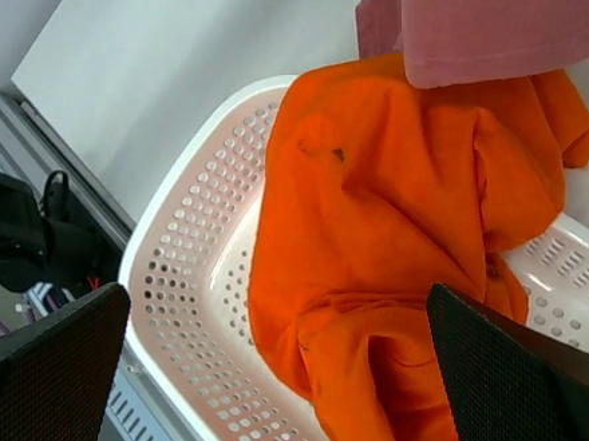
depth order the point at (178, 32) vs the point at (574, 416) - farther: The point at (178, 32).
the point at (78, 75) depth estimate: 0.614 m.
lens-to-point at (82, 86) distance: 0.607 m.
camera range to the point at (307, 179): 0.355 m.
